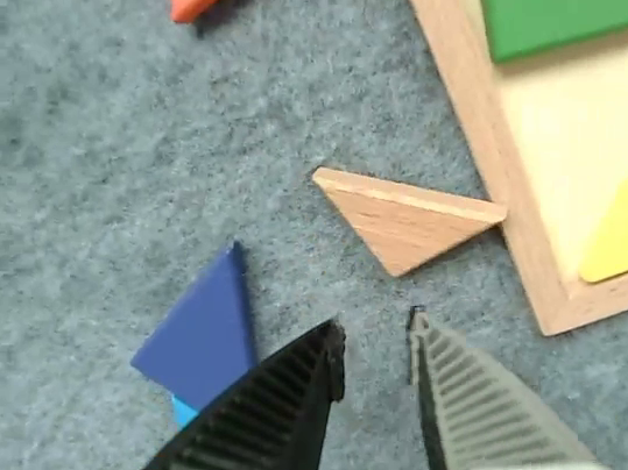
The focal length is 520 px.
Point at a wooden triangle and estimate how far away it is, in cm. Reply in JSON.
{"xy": [408, 220], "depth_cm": 13.2}
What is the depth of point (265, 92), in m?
0.133
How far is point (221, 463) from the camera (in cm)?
8.4
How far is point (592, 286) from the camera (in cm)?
14.0
